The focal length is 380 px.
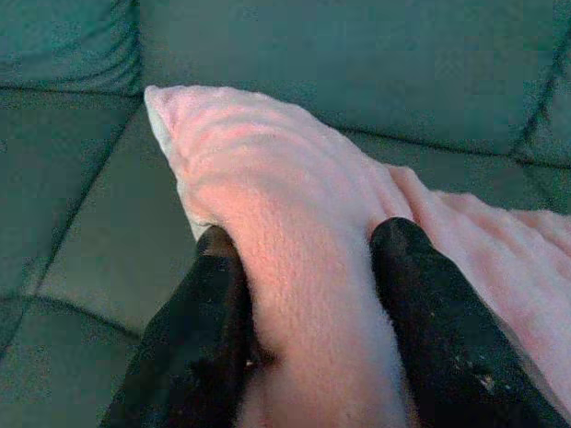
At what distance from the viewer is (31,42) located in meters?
0.345

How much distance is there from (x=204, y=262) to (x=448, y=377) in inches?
1.76

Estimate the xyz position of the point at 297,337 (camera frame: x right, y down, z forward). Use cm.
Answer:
(0.2, 2.1, 6.4)

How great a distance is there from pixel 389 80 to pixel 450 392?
36.6 cm

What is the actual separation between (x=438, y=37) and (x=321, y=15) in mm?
117

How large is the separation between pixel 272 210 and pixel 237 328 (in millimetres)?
24

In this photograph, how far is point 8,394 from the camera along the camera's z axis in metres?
0.247

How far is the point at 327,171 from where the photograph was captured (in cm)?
10.3

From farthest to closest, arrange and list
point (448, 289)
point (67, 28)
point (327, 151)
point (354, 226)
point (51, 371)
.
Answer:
point (67, 28), point (51, 371), point (327, 151), point (354, 226), point (448, 289)

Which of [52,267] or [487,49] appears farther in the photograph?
[487,49]

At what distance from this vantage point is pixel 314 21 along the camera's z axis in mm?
345

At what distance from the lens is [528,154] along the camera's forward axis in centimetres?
42.8

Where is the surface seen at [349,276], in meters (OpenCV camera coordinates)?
(0.012, 0.012, 0.070)

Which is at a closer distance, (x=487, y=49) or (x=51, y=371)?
(x=51, y=371)

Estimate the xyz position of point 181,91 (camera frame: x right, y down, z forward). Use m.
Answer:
(-0.043, -0.051, 0.156)

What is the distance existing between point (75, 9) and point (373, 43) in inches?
11.11

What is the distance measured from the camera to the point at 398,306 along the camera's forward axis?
0.235 ft

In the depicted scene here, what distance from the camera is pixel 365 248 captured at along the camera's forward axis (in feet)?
0.276

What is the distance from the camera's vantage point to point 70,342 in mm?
272

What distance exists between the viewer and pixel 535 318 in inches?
3.76

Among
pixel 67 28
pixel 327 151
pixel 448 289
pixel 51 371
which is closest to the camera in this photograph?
pixel 448 289

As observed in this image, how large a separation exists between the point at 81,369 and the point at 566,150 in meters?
0.532
